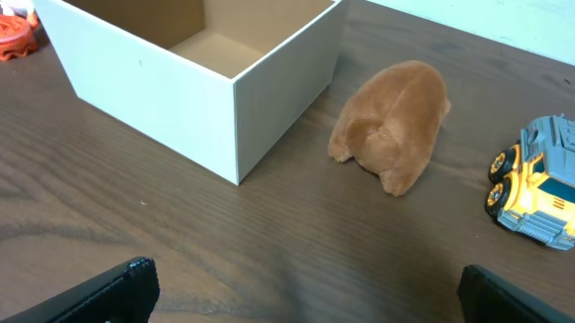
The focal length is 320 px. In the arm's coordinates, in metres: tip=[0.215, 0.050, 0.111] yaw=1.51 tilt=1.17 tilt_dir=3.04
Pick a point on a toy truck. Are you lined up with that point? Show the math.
Toy truck: at (544, 171)
Where the gripper would land, going straight down: below the picture
Gap right in the picture ≈ 0.185 m
Gap up in the picture ≈ 0.122 m
Picture right, in the arm's axes = (cos(yaw), sin(yaw)) = (cos(1.51), sin(1.51)) = (0.061, 0.998)
Picture up, in the arm's axes = (-sin(yaw), cos(yaw)) = (-0.998, 0.061)
Move = gap right * picture right + gap up * picture up = 0.185 * (0.061, 0.998) + 0.122 * (-0.998, 0.061) = (-0.110, 0.192) m
Target = tip + move = (0.215, 0.050) + (-0.110, 0.192) = (0.105, 0.242) m
Distance to move = sqrt((-0.110)^2 + 0.192^2) = 0.221 m
Lined up (within 0.02 m)? 0.221 >= 0.02, so no
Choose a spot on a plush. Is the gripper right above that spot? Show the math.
Plush: at (393, 115)
Where the gripper would land, going straight down: below the picture
Gap right in the picture ≈ 0.071 m
Gap up in the picture ≈ 0.156 m
Picture right, in the arm's axes = (cos(yaw), sin(yaw)) = (cos(1.51), sin(1.51)) = (0.061, 0.998)
Picture up, in the arm's axes = (-sin(yaw), cos(yaw)) = (-0.998, 0.061)
Move = gap right * picture right + gap up * picture up = 0.071 * (0.061, 0.998) + 0.156 * (-0.998, 0.061) = (-0.151, 0.080) m
Target = tip + move = (0.215, 0.050) + (-0.151, 0.080) = (0.064, 0.130) m
Distance to move = sqrt((-0.151)^2 + 0.080^2) = 0.171 m
Lined up (within 0.02 m)? 0.171 >= 0.02, so no
